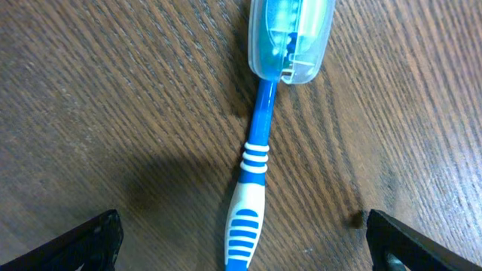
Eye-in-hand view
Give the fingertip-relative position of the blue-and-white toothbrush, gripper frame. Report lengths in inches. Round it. 1 in right, 3 in up and 0 in forward
